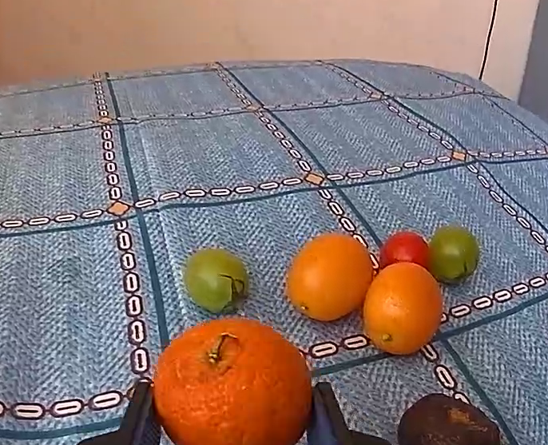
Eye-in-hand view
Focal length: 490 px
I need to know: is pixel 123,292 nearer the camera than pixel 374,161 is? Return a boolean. true
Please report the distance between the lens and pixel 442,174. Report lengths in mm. 337 mm
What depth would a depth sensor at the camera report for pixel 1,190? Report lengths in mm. 275 mm
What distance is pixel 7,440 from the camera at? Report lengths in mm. 147 mm
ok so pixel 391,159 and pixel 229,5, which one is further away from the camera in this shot pixel 229,5
